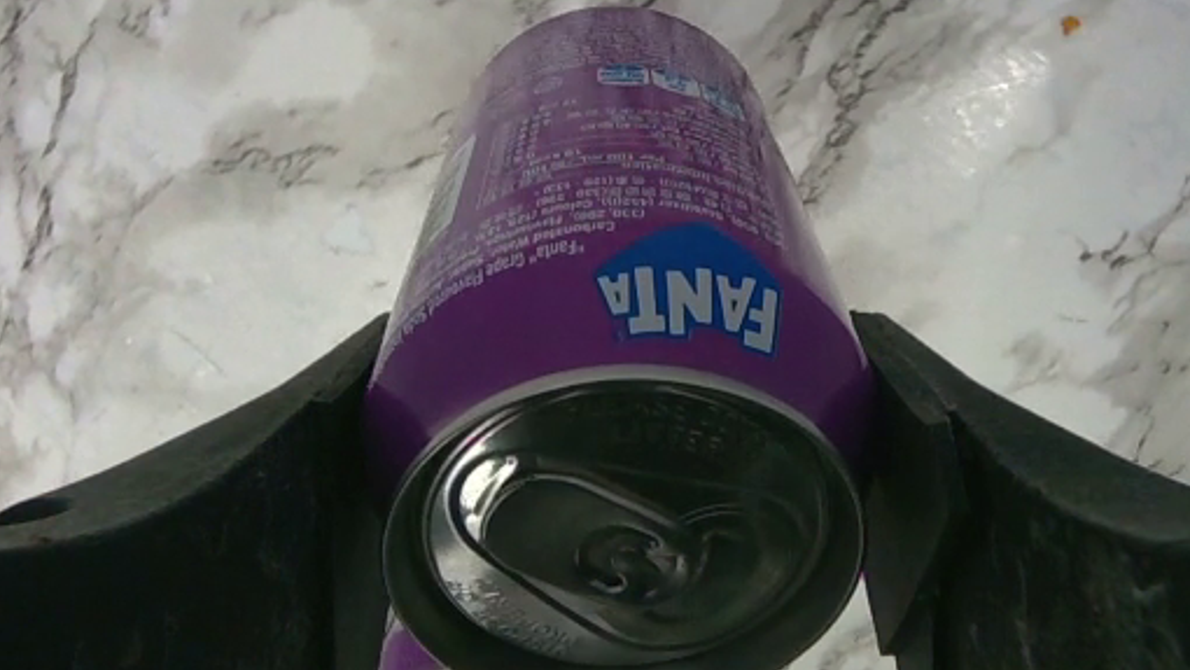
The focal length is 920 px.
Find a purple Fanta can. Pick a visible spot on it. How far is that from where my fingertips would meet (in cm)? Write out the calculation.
Where the fingertips would meet: pixel (634, 329), depth ~ 14.9 cm
Purple Fanta can: pixel (621, 393), depth ~ 9.5 cm
Forward = object depth - fingertip depth = 9.5 - 14.9 = -5.4 cm
Right of the fingertips ~ 0.1 cm
Down from the fingertips ~ 0.0 cm
Distance = sqrt(forward**2 + right**2 + down**2) = sqrt((-5.4)**2 + 0.1**2 + 0.0**2) = 5.4 cm
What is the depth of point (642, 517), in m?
0.073
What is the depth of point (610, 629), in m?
0.099
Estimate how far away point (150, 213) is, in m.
0.285
